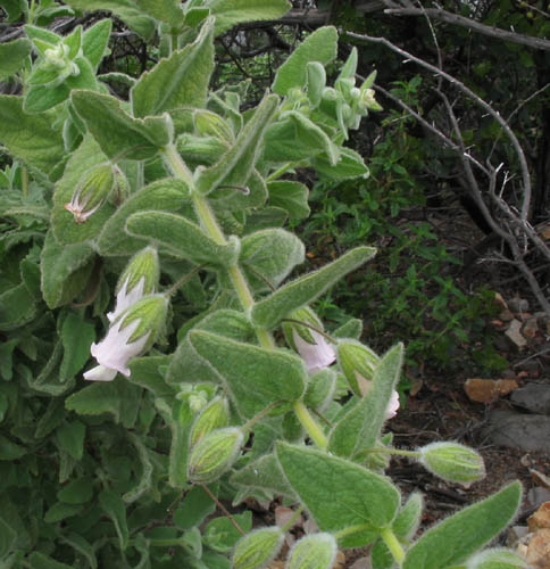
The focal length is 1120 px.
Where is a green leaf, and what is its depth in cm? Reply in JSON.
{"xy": [343, 484], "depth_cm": 44.7}
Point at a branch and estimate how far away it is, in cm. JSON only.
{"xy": [476, 100], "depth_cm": 118.4}
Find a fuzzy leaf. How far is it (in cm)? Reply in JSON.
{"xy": [307, 288], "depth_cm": 48.3}
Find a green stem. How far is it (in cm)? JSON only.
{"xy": [236, 277], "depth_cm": 52.2}
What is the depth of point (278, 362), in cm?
47.7
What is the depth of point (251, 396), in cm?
49.7
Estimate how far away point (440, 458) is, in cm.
51.5
